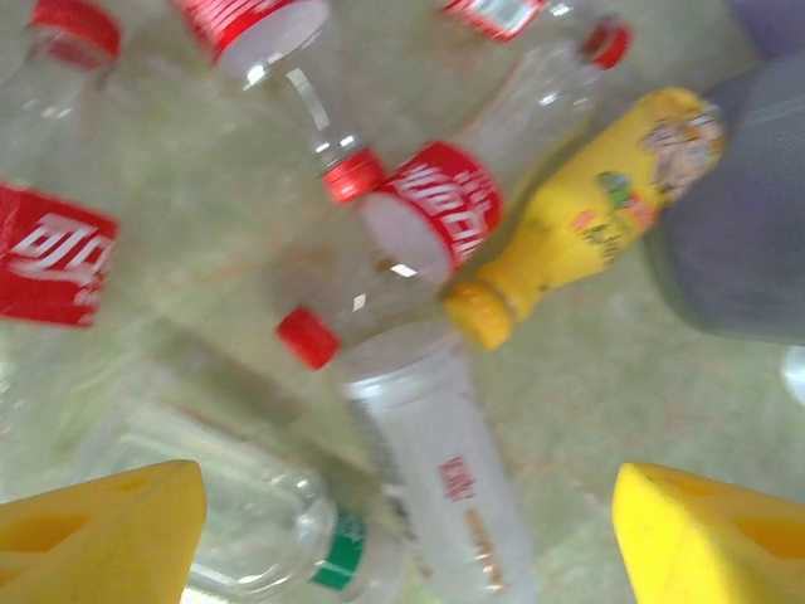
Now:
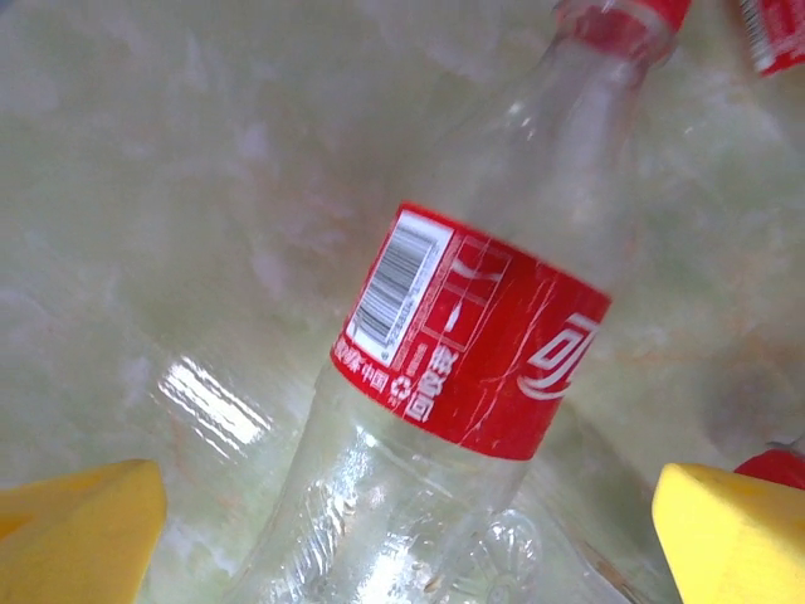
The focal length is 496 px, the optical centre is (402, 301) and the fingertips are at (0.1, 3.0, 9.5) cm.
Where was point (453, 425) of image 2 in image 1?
out of view
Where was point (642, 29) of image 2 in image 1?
[87, 51]
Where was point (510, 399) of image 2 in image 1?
[9, 279]
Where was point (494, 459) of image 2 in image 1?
[17, 320]
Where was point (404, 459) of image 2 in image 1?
out of view
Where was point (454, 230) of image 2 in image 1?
out of view
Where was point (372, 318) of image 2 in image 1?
out of view
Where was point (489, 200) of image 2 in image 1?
out of view
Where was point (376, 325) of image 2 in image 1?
out of view
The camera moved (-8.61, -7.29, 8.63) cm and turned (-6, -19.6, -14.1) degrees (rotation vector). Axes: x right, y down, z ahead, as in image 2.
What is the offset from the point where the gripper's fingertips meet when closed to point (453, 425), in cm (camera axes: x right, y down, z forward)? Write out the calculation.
Same point in image 1: out of view, so can't triangulate
Estimated depth ≈ 11.0 cm
Right of the camera = (x - centre x) * depth / focal length = (453 - 402) * 11.0 / 496 = 1.1 cm
Down from the camera = (y - centre y) * depth / focal length = (425 - 301) * 11.0 / 496 = 2.8 cm
From the fingertips = (right, down, depth) - fingertips = (1.1, 2.8, 11.0) - (0.1, 3.0, 9.5) = (1.0, -0.2, 1.5) cm
Between the fingers? maybe
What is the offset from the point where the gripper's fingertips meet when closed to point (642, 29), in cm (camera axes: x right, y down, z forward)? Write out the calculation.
Same point in image 1: (87, 51)
Lens distortion: small
Without the rotation = (87, 51) rotated by (6, 19.6, 14.1) degrees = (344, -28)
Shift in x = 344 - 642 = -298 px
Pixels from centre = 344 - 402 = -58 px
Depth = (focal length * move right - pixels from centre * move ahead) / shift = (496 * (-8.61) - (-58) * 8.63) / (-298) = (-4270.56 - (-500.54)) / (-298) = -3770.02 / (-298) = 12.7 cm
Right of the camera = (x - centre x) * depth / focal length = (642 - 402) * 12.7 / 496 = 6.1 cm
Down from the camera = (y - centre y) * depth / focal length = (29 - 301) * 12.7 / 496 = -7.0 cm
From the fingertips = (right, down, depth) - fingertips = (6.1, -7.0, 12.7) - (0.1, 3.0, 9.5) = (6.0, -10.0, 3.2) cm
Between the fingers? no
